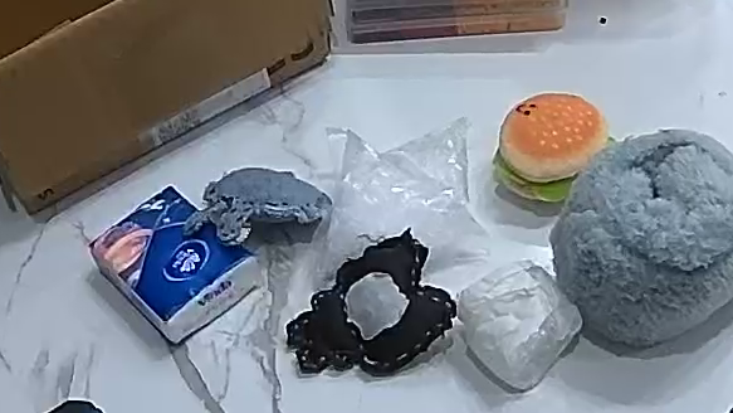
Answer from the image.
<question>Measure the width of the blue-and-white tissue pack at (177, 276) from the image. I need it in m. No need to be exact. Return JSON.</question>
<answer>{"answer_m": 0.05}</answer>
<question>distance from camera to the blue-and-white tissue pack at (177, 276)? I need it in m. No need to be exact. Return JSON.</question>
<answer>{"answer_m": 0.42}</answer>
